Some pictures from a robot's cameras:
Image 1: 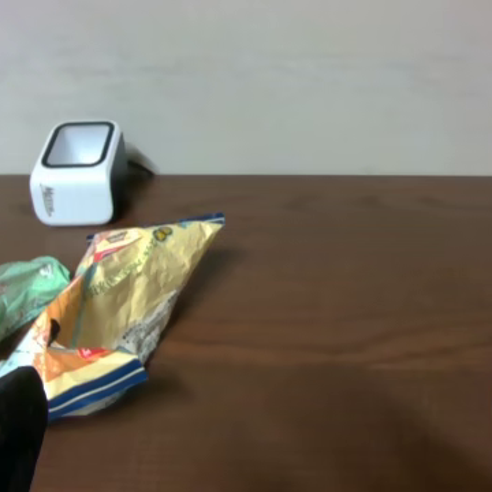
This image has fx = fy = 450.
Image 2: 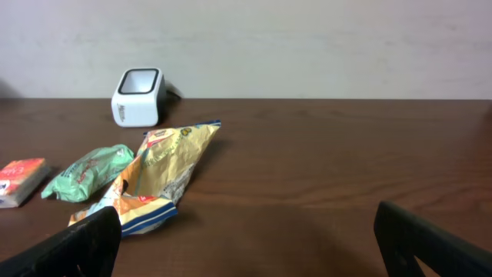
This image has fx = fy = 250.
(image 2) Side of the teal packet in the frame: left.
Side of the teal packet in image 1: left.
